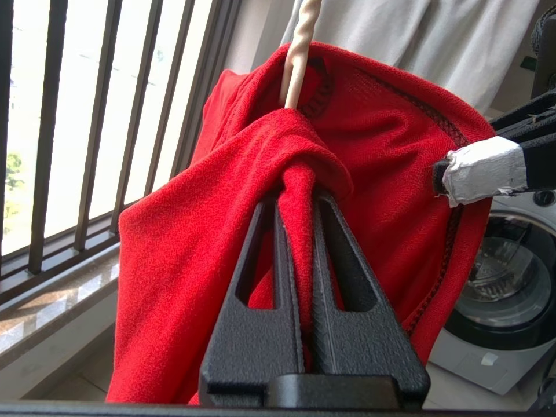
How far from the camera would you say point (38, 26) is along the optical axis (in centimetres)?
63.9

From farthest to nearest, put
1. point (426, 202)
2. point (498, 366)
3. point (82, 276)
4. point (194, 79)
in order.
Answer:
point (498, 366) > point (194, 79) > point (82, 276) > point (426, 202)

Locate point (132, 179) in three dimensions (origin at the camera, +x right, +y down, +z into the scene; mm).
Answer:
(-443, -87, 1122)

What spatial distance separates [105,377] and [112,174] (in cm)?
56.8

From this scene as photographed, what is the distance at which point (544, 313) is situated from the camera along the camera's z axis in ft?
4.38

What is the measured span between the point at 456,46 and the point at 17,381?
1.44 meters

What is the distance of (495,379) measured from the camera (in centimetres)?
145.4

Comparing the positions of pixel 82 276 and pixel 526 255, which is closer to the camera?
pixel 82 276

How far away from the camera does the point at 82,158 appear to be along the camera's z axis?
0.87 meters

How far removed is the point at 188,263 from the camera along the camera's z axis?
0.405 ft

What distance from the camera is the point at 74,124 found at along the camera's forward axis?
0.81 meters

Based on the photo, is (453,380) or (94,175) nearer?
(94,175)

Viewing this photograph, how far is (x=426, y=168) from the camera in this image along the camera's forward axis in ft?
0.55

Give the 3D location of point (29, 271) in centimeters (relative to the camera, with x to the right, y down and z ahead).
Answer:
(-55.4, 14.2, 80.7)

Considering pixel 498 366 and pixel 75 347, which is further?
pixel 498 366

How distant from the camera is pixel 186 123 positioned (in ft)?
4.00

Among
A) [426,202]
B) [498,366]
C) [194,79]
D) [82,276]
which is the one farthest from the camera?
[498,366]

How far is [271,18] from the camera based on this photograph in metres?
1.12

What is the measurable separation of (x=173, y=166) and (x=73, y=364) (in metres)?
0.67

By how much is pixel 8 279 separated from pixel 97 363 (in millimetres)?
401

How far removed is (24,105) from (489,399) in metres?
1.77

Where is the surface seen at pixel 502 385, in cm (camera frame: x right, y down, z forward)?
(86.1, 68.1, 146.0)

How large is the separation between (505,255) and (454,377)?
1.709 ft
